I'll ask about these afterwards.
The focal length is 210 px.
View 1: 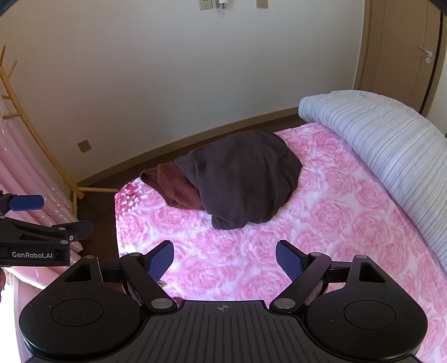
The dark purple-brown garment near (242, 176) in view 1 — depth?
Approximately 556 mm
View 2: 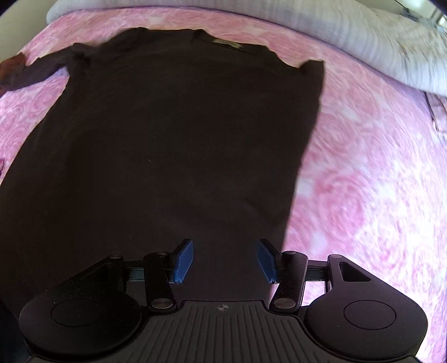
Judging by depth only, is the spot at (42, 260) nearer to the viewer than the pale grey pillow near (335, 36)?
Yes
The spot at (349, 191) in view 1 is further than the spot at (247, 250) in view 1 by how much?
Approximately 96 mm
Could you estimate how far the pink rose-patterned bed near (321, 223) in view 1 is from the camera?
Approximately 512 mm
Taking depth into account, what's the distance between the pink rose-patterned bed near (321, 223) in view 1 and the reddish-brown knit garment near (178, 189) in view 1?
Approximately 411 mm
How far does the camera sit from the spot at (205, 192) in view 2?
Approximately 281 mm
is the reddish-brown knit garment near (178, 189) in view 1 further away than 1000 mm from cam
No
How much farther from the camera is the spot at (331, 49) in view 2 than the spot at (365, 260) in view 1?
359 mm
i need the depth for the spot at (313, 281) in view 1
Approximately 67 mm
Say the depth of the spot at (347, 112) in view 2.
Approximately 380 mm
